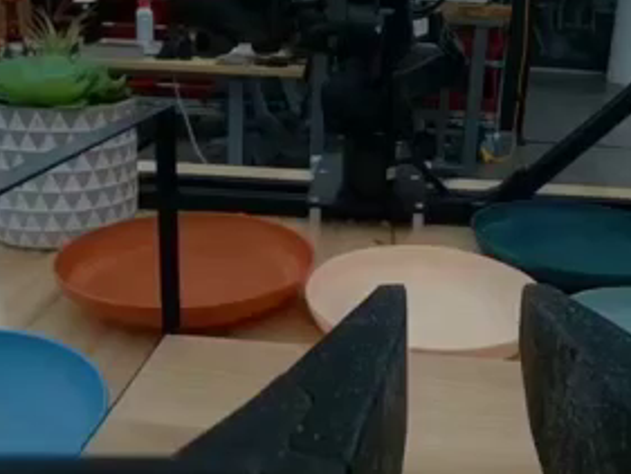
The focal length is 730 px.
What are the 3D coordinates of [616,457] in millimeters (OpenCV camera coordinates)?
(29, 21, 68)

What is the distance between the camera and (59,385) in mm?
431

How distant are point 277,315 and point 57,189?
235mm

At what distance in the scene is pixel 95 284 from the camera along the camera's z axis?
0.593 metres

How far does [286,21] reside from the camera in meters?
0.583

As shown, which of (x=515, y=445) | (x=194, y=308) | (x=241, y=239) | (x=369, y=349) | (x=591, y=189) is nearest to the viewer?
(x=369, y=349)

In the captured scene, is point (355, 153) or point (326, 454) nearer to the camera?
point (326, 454)

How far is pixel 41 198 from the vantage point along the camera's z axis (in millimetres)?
652

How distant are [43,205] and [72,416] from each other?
0.296 meters

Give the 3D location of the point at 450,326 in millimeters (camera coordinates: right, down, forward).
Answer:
(101, 66, 536)

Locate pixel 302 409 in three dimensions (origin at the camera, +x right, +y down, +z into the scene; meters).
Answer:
(-0.001, 0.016, 0.069)

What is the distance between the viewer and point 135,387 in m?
0.377

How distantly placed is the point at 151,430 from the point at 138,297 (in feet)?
0.773

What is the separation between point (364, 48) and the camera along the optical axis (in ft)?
2.232

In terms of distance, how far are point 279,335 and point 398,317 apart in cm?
43.9

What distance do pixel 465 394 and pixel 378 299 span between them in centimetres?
30.4

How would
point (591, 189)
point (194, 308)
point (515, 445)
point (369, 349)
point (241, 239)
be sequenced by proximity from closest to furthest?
1. point (369, 349)
2. point (515, 445)
3. point (194, 308)
4. point (241, 239)
5. point (591, 189)

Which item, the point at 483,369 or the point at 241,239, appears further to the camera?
the point at 241,239

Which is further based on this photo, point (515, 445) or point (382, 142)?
point (382, 142)

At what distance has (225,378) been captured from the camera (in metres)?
0.385

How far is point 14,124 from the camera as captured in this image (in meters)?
0.635

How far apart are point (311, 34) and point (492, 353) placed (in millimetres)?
301

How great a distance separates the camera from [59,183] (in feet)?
2.133
